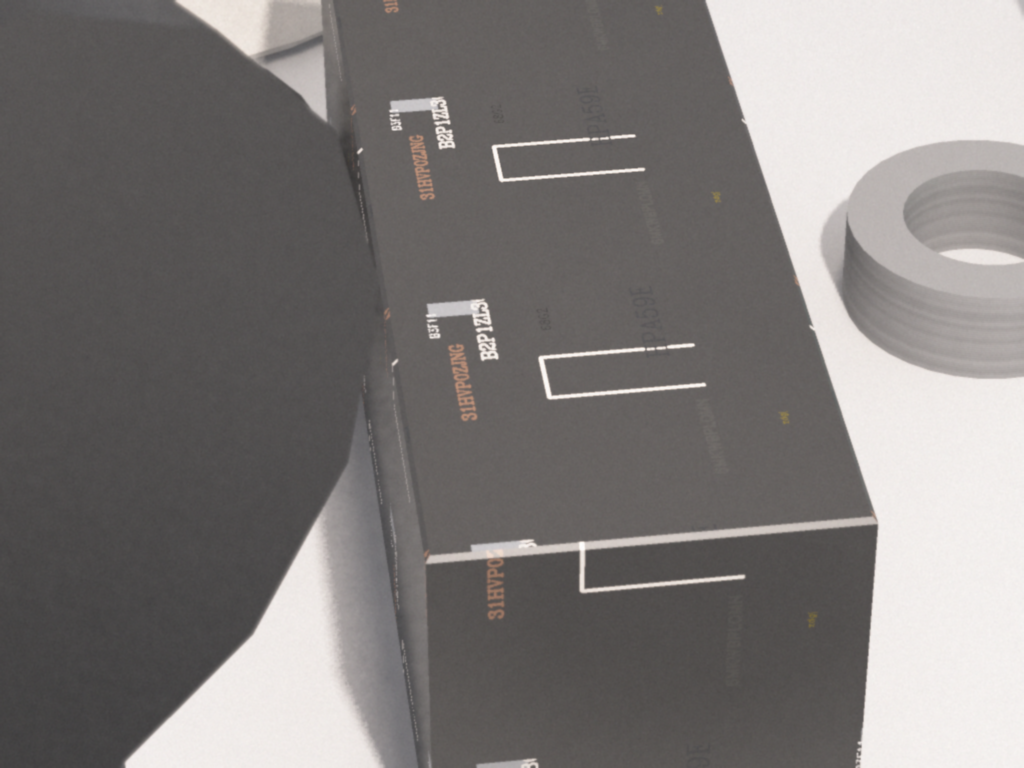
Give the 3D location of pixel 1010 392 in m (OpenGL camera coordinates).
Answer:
(0.094, -0.002, -0.647)

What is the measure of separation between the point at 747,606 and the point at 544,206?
9.2 cm

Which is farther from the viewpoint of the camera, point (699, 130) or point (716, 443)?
point (699, 130)

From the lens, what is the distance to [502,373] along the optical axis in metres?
0.542

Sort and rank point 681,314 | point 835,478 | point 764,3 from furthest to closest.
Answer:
point 764,3, point 681,314, point 835,478

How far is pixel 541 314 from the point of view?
554 mm

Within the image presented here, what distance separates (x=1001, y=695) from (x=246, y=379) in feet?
0.868

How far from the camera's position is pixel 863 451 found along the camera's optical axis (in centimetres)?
63.4

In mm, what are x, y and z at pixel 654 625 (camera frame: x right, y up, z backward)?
(22, -37, -520)

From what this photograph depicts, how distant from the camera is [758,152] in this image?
0.712 meters

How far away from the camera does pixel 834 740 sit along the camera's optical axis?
540mm

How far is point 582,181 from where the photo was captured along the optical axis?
0.584 metres

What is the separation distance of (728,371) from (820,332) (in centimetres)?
12.4

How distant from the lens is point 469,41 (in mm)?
620

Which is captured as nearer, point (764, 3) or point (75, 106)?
point (75, 106)

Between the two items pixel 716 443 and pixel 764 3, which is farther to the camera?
pixel 764 3

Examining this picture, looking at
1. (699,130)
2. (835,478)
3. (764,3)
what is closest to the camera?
(835,478)

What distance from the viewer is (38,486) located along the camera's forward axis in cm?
33.4

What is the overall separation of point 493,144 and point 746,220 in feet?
0.159

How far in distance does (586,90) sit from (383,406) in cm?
7.1

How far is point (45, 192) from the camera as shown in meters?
0.317

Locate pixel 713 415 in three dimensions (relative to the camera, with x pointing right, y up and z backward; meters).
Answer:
(0.031, -0.005, -0.533)

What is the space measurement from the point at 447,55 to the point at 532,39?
0.016m
